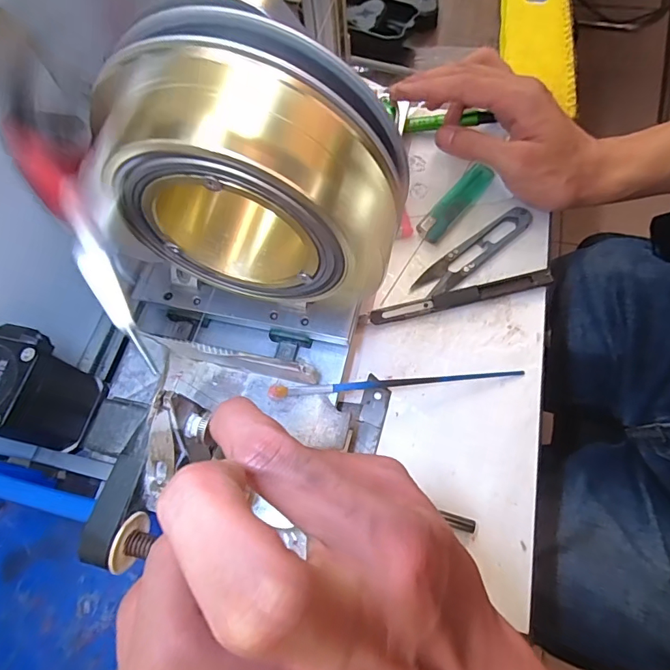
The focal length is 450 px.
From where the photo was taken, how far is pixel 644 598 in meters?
0.320

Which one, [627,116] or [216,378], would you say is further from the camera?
[627,116]

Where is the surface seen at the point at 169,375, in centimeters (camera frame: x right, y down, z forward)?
(-10.6, 2.6, 28.5)

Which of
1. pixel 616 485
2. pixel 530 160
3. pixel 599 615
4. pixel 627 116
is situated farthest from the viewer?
pixel 627 116

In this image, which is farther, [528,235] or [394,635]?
[528,235]

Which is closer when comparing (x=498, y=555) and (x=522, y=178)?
(x=498, y=555)

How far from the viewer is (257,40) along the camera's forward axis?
0.446 feet

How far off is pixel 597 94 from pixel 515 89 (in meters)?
1.353

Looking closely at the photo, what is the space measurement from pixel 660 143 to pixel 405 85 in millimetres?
177

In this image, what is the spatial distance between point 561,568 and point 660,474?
0.119m

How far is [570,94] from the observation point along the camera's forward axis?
0.374 m

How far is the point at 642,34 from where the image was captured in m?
1.199

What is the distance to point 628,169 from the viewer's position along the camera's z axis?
0.303 metres

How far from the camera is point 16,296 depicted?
9.06 inches

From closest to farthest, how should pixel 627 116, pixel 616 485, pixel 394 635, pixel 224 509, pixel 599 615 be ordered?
pixel 224 509
pixel 394 635
pixel 599 615
pixel 616 485
pixel 627 116

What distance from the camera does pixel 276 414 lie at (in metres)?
0.273

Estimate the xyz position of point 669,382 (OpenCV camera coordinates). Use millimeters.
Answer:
(278, 39, 372)

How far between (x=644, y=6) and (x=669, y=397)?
1.472 metres

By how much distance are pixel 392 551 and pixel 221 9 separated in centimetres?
15.8

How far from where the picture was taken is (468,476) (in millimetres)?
273

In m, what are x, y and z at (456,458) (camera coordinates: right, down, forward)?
(0.076, 0.077, 0.278)

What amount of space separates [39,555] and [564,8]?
1.962 feet

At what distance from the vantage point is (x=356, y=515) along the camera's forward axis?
11.3 centimetres
